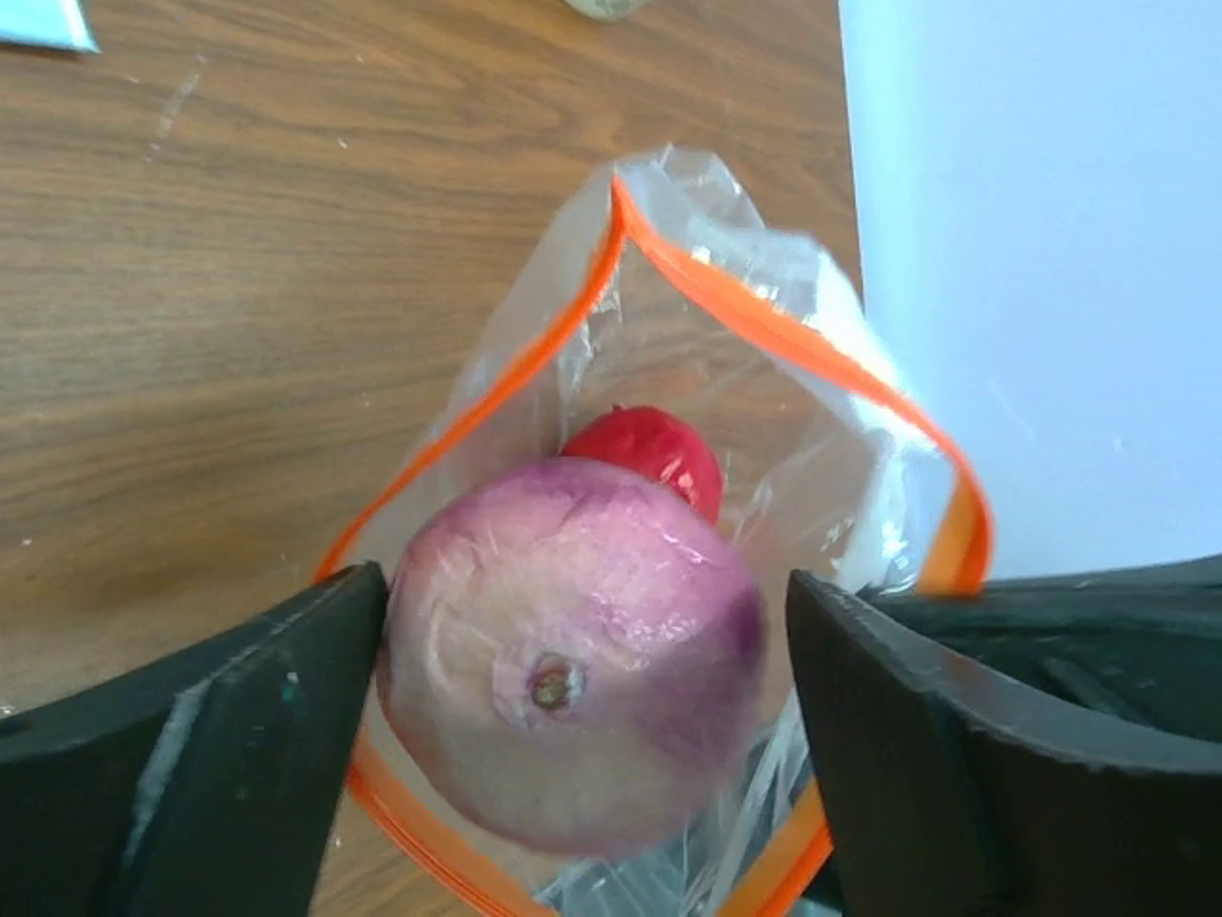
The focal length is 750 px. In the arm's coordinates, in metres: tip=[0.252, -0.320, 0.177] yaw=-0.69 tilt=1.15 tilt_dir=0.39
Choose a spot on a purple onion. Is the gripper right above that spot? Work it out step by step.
Purple onion: at (564, 660)
Spot straight below the gripper: (582, 587)
Gap right in the picture ≈ -0.019 m
Gap up in the picture ≈ -0.010 m
Picture right, in the arm's axes = (cos(yaw), sin(yaw)) = (cos(-0.69), sin(-0.69)) = (0.771, -0.637)
Picture up, in the arm's axes = (-sin(yaw), cos(yaw)) = (0.637, 0.771)
Move = gap right * picture right + gap up * picture up = -0.019 * (0.771, -0.637) + (-0.010) * (0.637, 0.771) = (-0.021, 0.004) m
Goal = tip + move = (0.252, -0.320) + (-0.021, 0.004) = (0.231, -0.316) m
Length of the move = sqrt((-0.021)^2 + 0.004^2) = 0.021 m
Lined up (within 0.02 m)? 0.021 >= 0.02, so no
